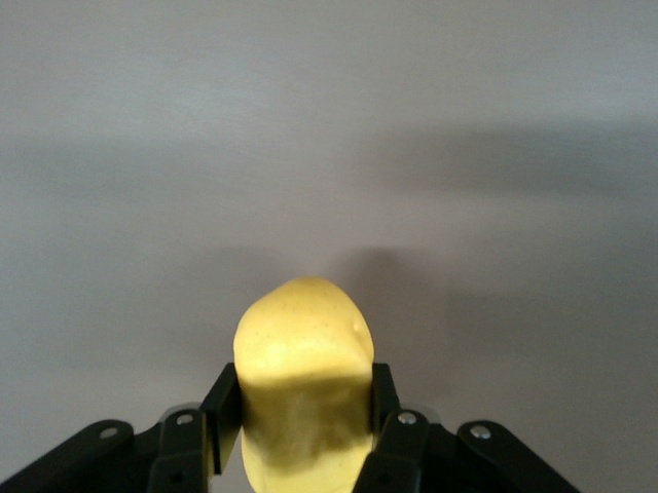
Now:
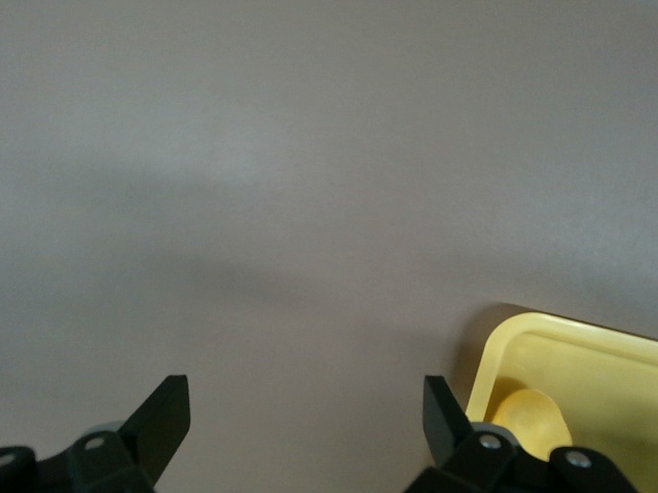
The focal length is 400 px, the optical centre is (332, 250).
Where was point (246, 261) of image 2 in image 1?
[484, 214]
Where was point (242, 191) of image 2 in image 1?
[456, 83]
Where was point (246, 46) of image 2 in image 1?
out of view
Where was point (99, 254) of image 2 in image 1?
[203, 265]
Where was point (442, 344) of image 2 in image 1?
out of view
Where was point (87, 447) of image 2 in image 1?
on the gripper
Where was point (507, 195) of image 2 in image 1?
out of view
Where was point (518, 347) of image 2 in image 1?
out of view
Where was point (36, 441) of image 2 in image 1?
out of view
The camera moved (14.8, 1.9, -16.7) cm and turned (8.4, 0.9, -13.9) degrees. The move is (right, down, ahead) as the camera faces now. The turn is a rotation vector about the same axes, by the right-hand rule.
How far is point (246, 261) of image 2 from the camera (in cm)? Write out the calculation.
In image 1: (484, 214)
Lens distortion: small
Corrected for the turn = (484, 214) rotated by (-8.4, -0.9, 13.9) degrees = (475, 309)
Shift in x = 475 - 246 = 229 px
Pixels from centre = 475 - 332 = 143 px
Depth = (focal length × move right - pixels from centre × move ahead) / shift = (400 × 14.8 - 143 × (-16.7)) / 229 = (5920 - (-2388.1)) / 229 = 8308.1 / 229 = 36.3 cm
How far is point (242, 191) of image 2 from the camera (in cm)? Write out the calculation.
In image 1: (456, 83)
Lens distortion: small
Corrected for the turn = (456, 83) rotated by (-8.4, -0.9, 13.9) degrees = (472, 180)
Shift in x = 472 - 242 = 230 px
Pixels from centre = 472 - 332 = 140 px
Depth = (focal length × move right - pixels from centre × move ahead) / shift = (400 × 14.8 - 140 × (-16.7)) / 230 = (5920 - (-2338)) / 230 = 8258 / 230 = 35.9 cm
